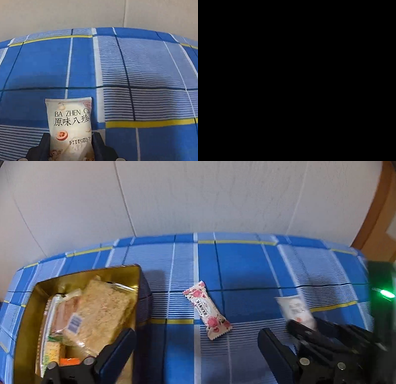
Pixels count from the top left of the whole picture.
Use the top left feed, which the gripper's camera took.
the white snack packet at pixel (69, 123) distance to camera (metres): 0.13
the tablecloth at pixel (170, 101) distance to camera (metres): 0.15
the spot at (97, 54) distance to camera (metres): 0.20
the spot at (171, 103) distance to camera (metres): 0.15
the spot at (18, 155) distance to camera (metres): 0.10
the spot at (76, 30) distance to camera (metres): 0.25
